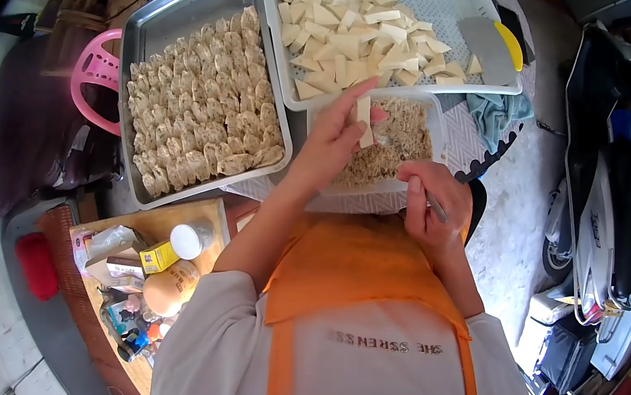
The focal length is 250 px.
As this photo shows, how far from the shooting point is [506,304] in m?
1.095

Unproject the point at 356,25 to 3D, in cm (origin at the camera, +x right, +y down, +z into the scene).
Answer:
(6.4, -28.8, 33.9)

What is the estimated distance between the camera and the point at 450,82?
364 millimetres

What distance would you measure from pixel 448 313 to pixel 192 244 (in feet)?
1.639

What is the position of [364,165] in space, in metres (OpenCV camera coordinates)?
(0.077, -0.052, 0.391)

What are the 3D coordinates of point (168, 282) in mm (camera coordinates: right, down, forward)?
(-342, 187, 479)

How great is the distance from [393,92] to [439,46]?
0.524 ft

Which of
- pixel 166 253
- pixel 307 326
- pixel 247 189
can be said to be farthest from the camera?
pixel 166 253

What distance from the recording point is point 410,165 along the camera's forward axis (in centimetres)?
23.4

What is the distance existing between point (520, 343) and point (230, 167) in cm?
189.2

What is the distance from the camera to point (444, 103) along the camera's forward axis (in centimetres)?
39.9

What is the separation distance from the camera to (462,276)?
29.7 cm

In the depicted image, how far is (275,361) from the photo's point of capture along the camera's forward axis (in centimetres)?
16.2

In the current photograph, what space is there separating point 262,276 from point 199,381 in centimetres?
20.2

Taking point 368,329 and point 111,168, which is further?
point 111,168

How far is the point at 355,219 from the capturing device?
1.517ft

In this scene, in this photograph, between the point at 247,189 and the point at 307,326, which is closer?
the point at 307,326

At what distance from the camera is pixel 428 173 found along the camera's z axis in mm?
217

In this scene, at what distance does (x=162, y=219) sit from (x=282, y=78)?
19.40 inches

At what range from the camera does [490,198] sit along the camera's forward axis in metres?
1.047

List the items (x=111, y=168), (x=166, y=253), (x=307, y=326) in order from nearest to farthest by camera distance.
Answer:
(x=307, y=326)
(x=166, y=253)
(x=111, y=168)

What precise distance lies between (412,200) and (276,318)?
0.567ft
